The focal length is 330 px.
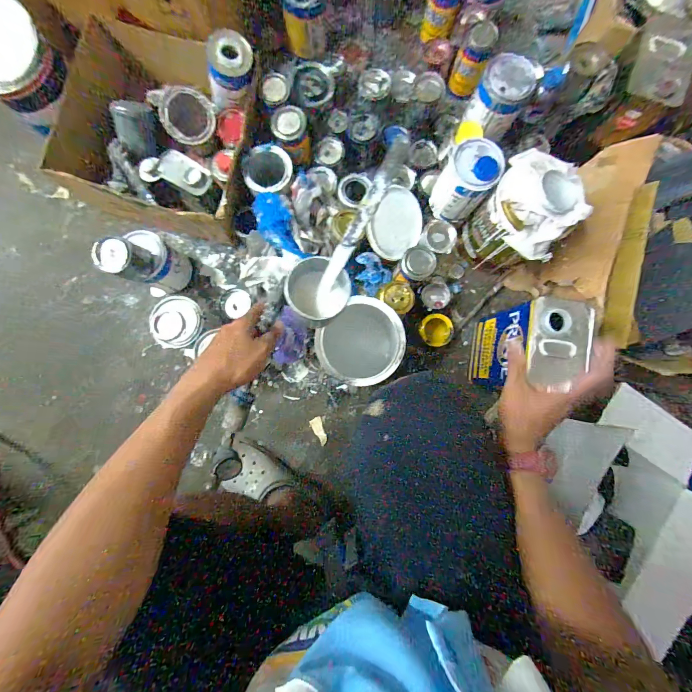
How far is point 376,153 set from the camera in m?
0.754

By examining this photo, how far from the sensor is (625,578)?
670mm

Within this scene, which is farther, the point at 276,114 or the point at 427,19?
the point at 427,19

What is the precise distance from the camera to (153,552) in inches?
11.02

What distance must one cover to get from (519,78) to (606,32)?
25.7 centimetres

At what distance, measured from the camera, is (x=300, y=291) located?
1.458 feet

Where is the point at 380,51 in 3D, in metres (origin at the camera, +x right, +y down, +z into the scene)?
(0.086, -0.738, 0.814)

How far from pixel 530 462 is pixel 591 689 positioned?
0.199m

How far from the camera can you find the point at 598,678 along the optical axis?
29.3 centimetres

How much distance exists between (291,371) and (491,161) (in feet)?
1.989

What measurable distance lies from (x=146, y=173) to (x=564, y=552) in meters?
0.939

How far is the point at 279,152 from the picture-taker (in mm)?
684

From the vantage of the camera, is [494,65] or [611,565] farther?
[611,565]

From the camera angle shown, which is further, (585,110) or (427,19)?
(427,19)

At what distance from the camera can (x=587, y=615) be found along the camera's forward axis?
0.316 m

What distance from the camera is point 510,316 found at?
0.631 m

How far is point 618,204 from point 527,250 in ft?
0.653

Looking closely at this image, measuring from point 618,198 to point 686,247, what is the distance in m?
0.232

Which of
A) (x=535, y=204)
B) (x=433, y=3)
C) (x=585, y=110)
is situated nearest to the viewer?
(x=535, y=204)

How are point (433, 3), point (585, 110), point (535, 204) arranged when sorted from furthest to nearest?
point (433, 3)
point (585, 110)
point (535, 204)

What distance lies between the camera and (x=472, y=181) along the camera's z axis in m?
0.613

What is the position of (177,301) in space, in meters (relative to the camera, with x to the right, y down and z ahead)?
(-0.340, -0.090, 0.656)

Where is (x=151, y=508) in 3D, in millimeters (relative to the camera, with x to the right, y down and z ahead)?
(-174, 145, 290)
